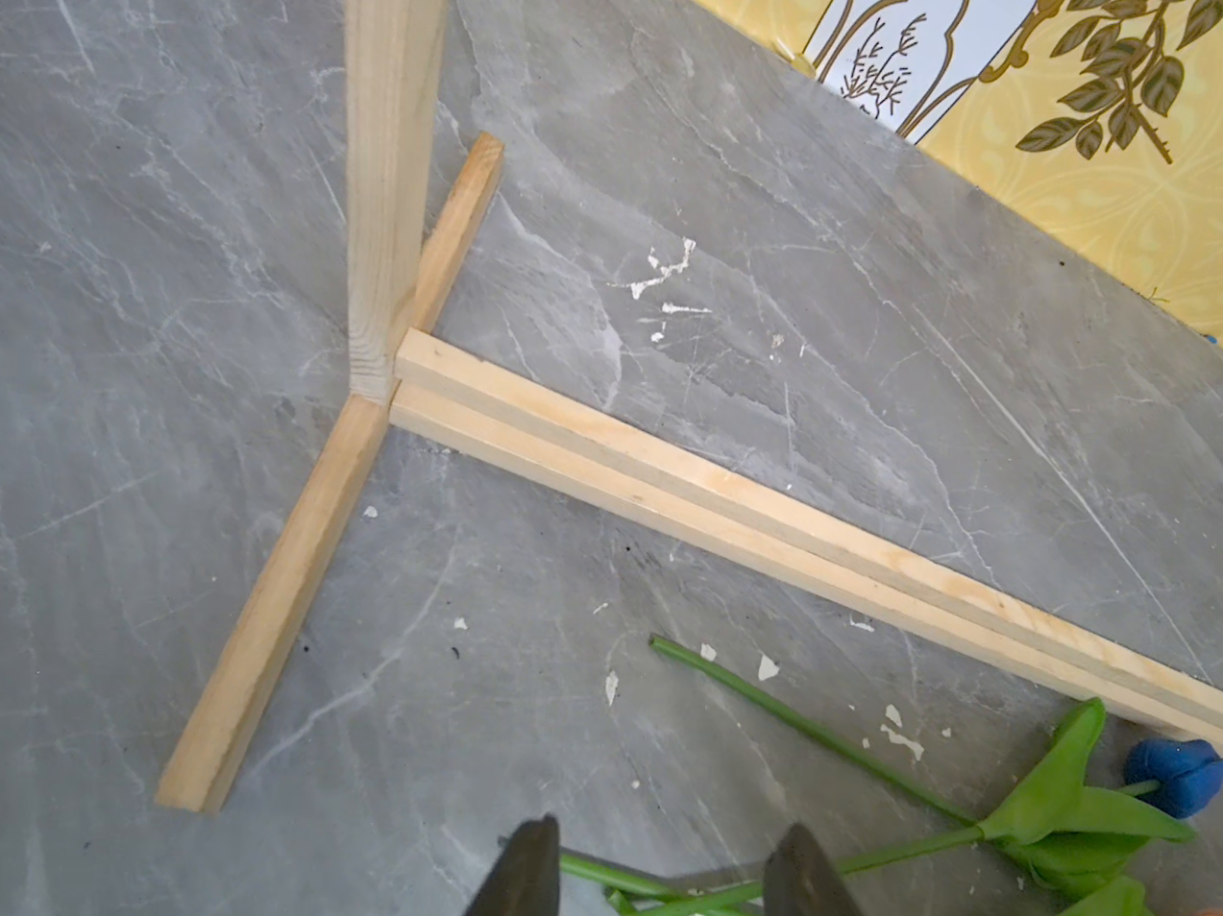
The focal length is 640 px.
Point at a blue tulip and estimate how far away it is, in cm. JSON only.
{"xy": [1187, 766], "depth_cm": 30.5}
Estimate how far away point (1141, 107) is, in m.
0.49
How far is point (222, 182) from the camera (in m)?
0.26
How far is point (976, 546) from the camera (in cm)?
35.5
